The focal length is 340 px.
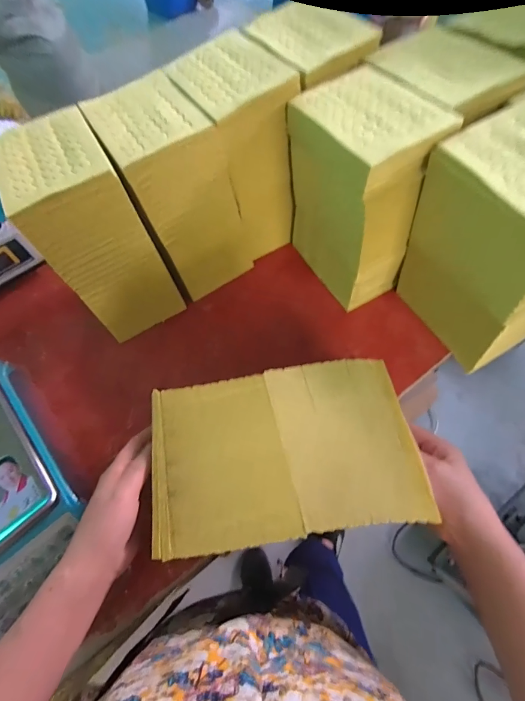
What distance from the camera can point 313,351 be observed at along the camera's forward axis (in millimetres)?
518

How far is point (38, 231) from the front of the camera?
371 millimetres

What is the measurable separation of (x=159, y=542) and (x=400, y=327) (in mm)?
405

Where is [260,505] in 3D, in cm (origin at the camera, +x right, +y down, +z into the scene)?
(-0.2, 14.5, 32.3)

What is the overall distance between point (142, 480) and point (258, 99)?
1.435 feet

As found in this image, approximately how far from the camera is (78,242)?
40.6 cm

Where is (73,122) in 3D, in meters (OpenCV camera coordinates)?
(-0.231, -0.278, 0.419)

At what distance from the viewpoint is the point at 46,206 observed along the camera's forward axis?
35.8 cm

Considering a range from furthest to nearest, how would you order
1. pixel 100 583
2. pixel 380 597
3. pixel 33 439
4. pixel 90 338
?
pixel 380 597 → pixel 90 338 → pixel 33 439 → pixel 100 583

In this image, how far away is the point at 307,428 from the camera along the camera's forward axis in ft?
1.133

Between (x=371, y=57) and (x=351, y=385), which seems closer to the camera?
(x=351, y=385)

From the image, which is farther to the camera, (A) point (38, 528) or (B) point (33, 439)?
(B) point (33, 439)

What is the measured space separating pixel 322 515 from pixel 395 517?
0.065 metres

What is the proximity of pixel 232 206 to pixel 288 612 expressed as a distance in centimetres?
50.8

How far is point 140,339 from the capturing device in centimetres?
53.6

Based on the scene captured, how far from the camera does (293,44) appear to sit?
452 millimetres

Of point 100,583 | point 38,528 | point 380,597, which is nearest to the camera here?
point 100,583

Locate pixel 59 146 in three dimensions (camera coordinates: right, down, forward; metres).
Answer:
(-0.233, -0.235, 0.395)

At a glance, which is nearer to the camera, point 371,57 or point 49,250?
point 49,250

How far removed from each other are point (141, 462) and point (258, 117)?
0.413 meters

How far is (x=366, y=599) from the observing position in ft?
3.616

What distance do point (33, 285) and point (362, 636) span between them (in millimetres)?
796

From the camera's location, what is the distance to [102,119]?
1.410ft
